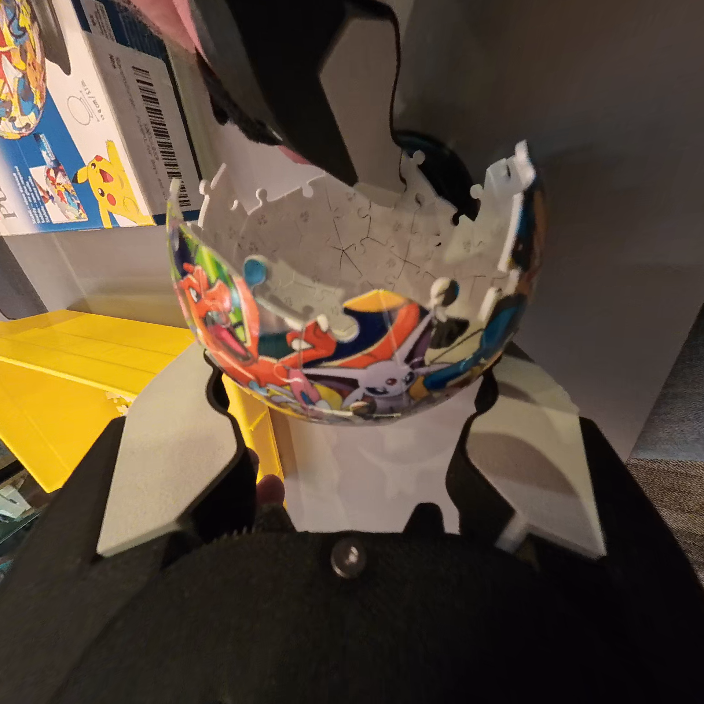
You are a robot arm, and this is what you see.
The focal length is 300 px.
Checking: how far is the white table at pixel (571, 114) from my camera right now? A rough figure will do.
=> 5 in
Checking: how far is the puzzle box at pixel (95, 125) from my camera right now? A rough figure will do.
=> 6 in
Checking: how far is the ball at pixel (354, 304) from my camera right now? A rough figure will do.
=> 2 in
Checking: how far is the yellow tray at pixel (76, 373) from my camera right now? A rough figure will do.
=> 8 in
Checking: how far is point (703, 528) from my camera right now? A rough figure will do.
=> 37 in
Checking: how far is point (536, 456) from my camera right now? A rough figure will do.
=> 3 in
